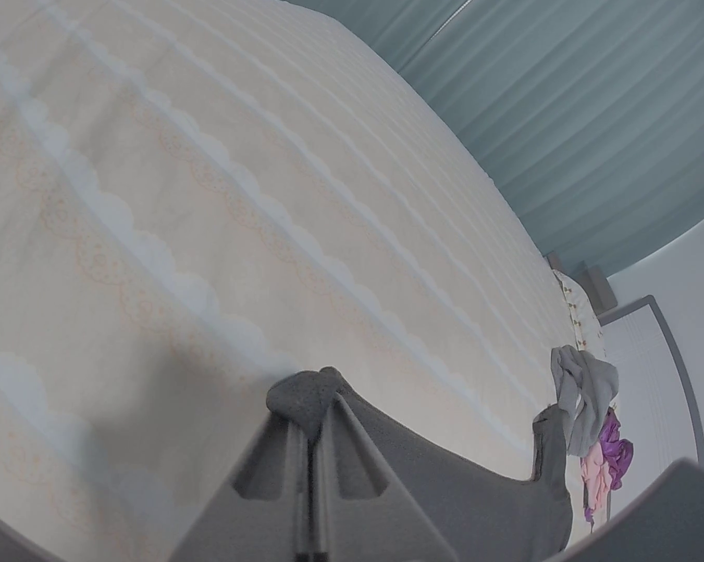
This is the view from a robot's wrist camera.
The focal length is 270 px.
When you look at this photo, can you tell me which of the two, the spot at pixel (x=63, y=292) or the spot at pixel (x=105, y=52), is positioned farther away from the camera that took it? The spot at pixel (x=105, y=52) is the farther one.
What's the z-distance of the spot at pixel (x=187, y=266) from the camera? Roughly 0.112 m from the viewpoint.
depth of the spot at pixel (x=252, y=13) Depth: 0.301 m.
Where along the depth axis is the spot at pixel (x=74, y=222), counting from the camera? Maybe 0.078 m.
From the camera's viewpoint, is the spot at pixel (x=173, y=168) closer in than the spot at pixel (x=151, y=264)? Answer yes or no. No
